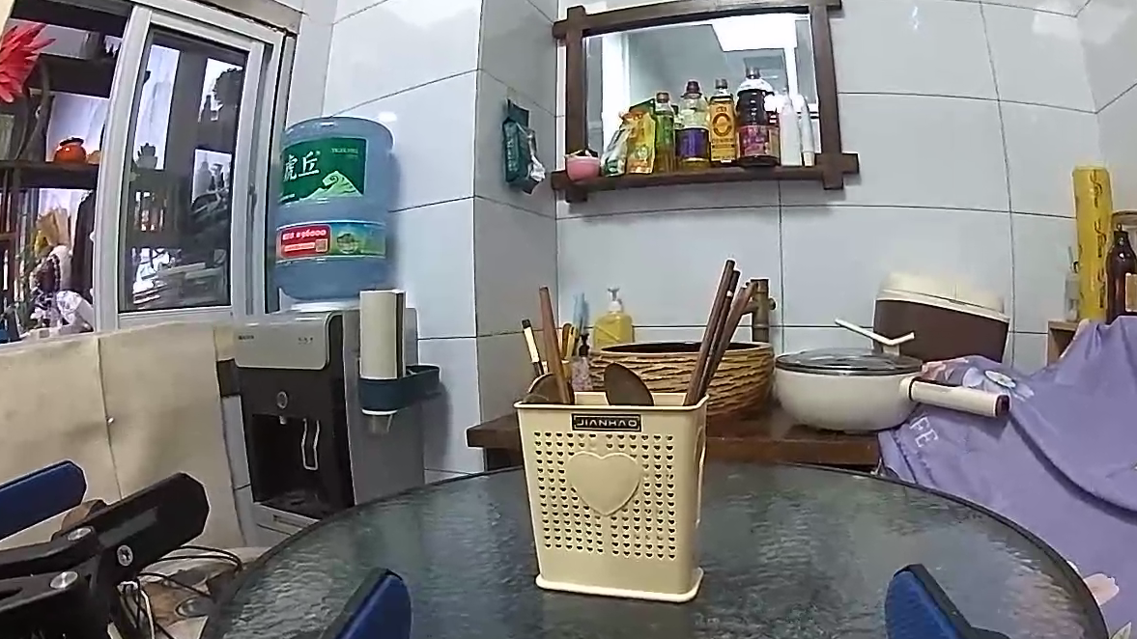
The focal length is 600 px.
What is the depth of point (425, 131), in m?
1.18
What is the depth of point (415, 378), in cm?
110.3
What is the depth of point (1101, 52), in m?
0.96
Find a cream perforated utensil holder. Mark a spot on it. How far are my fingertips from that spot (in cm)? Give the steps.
Where the fingertips would meet: pixel (650, 561), depth: about 12.9 cm
Cream perforated utensil holder: pixel (611, 474), depth: about 43.9 cm
Forward = object depth - fingertip depth = 43.9 - 12.9 = 31.0 cm
Right of the fingertips: about -2.7 cm
Down from the fingertips: about 2.0 cm
Distance = sqrt(forward^2 + right^2 + down^2) = sqrt(31.0^2 + (-2.7)^2 + 2.0^2) = 31.2 cm
